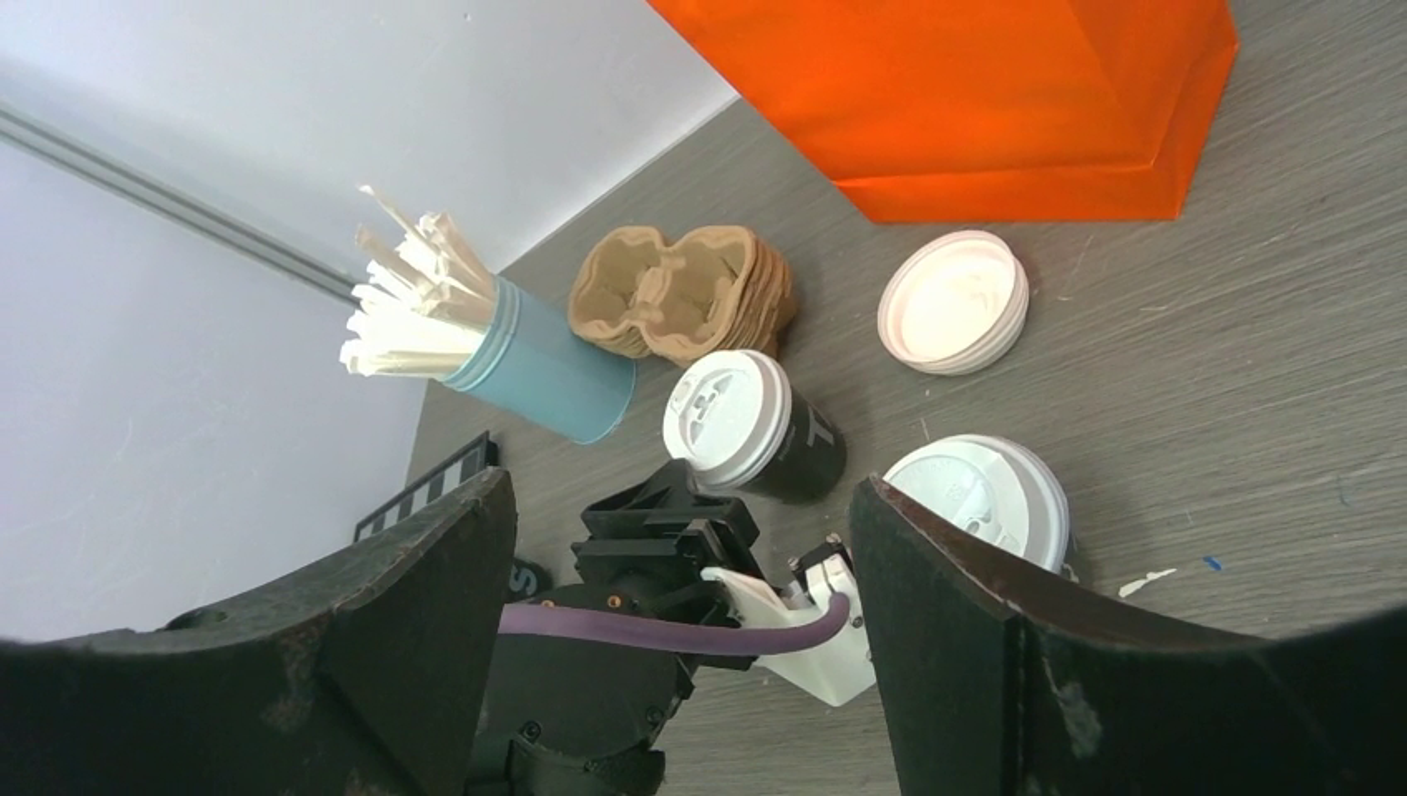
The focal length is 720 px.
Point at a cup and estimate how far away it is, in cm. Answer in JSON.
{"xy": [759, 446], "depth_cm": 40.8}
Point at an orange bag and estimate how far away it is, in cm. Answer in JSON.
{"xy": [974, 108], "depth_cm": 37.2}
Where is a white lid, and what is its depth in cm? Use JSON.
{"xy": [730, 398], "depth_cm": 43.1}
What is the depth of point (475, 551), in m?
0.12
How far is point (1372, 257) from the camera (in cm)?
32.2
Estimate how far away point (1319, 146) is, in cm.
35.4
